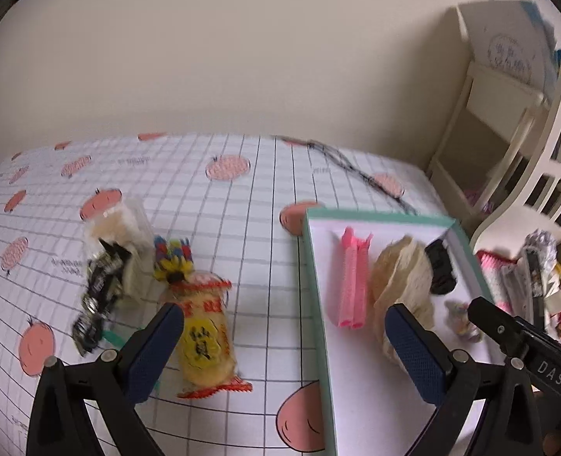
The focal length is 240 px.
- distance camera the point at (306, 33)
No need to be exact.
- Maybe 33 centimetres.
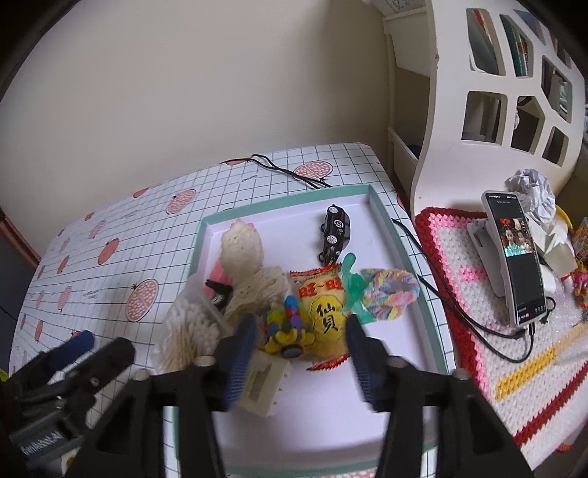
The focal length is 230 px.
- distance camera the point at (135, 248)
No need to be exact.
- Maybe 34 centimetres.
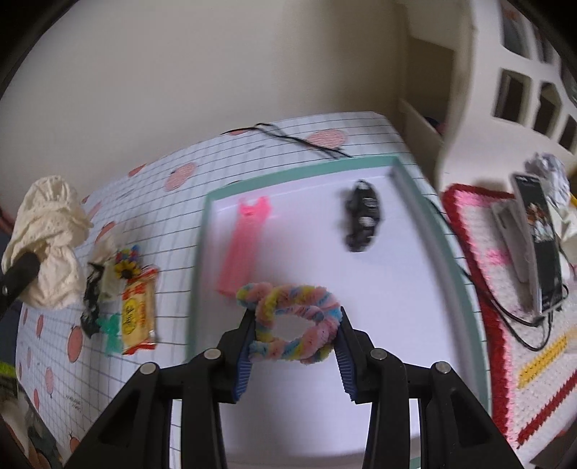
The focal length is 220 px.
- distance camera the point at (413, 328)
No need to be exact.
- Maybe 16 centimetres.
